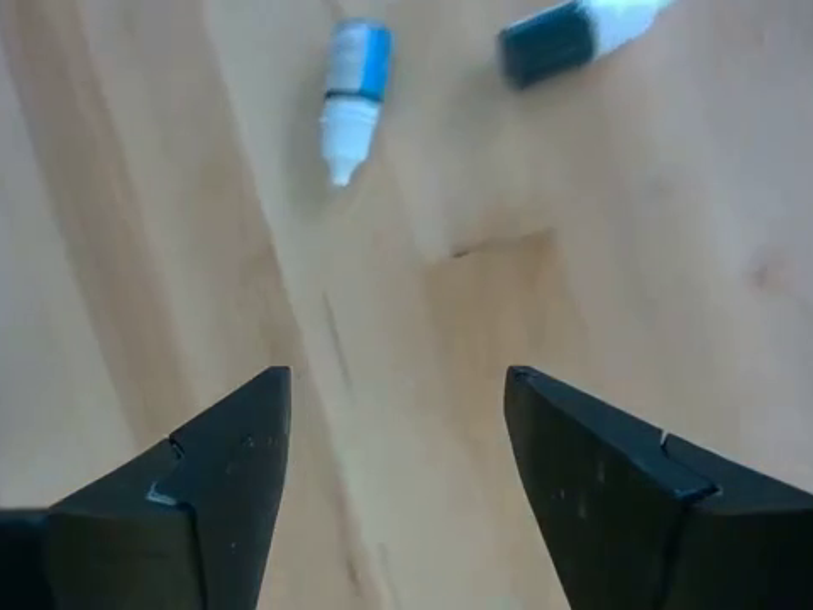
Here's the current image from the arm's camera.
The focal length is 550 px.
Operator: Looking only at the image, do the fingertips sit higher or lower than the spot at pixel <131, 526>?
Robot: In the image, the fingertips appear higher than the spot at pixel <131, 526>.
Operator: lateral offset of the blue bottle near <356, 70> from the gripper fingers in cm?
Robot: Looks like 1.2 centimetres to the left.
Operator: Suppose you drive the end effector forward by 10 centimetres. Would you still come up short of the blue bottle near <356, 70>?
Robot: no
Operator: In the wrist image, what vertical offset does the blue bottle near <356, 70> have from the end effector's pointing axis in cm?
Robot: Roughly 6.4 centimetres up.
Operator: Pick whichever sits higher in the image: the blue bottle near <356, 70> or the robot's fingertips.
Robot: The blue bottle near <356, 70> is higher in the image.
